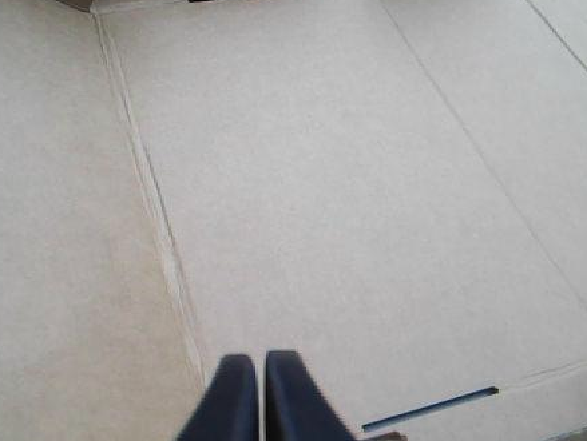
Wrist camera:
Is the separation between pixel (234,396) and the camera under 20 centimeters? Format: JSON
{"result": true}
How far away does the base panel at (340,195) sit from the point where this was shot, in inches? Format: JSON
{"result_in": 13.0}
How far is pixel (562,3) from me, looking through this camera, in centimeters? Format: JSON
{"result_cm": 44.8}
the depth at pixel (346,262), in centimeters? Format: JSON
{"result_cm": 30.7}
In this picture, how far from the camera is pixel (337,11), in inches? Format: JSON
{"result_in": 16.5}
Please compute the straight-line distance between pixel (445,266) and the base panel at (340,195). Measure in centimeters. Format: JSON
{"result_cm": 6.1}
